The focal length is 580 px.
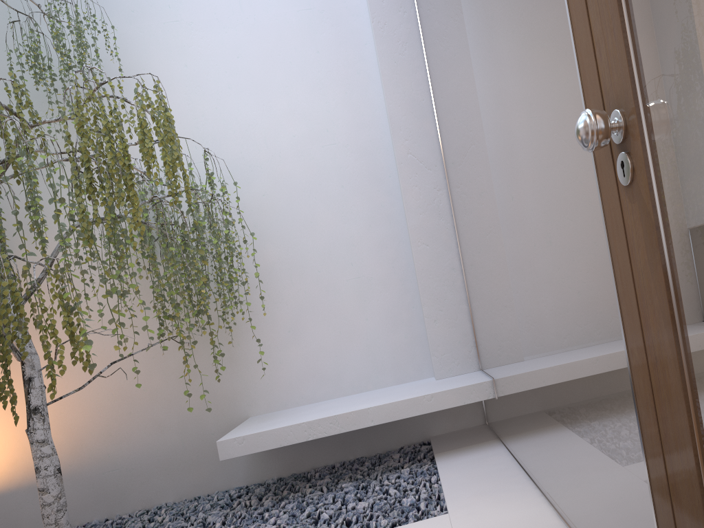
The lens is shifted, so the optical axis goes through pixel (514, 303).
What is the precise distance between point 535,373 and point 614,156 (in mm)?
1170

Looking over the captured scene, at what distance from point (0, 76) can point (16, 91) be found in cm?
144

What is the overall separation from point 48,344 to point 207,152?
1478 millimetres

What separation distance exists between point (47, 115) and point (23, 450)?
198 cm

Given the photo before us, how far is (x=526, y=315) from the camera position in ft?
6.87

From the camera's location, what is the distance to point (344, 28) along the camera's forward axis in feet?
12.3

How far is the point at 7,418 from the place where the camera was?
3364 millimetres

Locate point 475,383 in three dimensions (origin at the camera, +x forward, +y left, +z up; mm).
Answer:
(3214, 210, -450)

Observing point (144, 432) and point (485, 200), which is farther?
point (144, 432)

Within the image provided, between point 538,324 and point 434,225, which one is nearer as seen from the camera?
point 538,324

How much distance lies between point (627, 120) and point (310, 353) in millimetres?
3150

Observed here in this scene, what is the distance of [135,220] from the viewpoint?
2.51m

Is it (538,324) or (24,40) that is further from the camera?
(24,40)

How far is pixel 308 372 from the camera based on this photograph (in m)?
3.69

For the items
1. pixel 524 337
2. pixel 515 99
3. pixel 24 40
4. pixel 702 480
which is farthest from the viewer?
pixel 24 40

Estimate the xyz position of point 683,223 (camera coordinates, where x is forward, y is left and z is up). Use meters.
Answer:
(0.89, -0.26, 0.12)

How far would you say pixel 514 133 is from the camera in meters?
1.79

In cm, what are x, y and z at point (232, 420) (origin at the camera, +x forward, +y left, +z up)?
(360, 175, -73)

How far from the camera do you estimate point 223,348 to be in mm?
3592

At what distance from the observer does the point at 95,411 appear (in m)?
3.45

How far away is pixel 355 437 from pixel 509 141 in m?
2.53

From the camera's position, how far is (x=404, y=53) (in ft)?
11.9

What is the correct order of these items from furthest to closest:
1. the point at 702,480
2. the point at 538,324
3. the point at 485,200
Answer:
the point at 485,200 > the point at 538,324 > the point at 702,480
